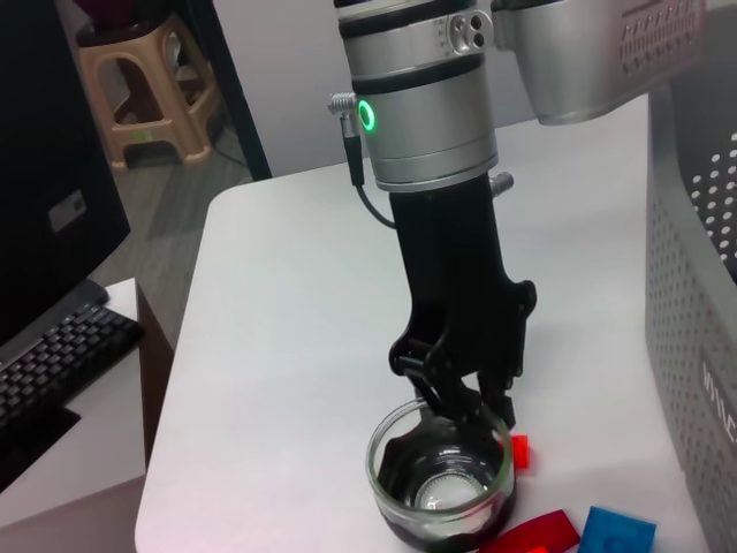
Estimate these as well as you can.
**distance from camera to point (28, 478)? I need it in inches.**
Point (28, 478) sits about 29.2 inches away.

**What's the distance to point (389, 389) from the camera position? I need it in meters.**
0.456 meters.

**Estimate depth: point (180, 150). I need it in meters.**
I'd say 2.410 meters.

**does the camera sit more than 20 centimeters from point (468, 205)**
Yes.

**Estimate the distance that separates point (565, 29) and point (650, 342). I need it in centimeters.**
Roughly 21.4 centimeters in a straight line.

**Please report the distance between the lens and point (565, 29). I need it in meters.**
0.255 meters.

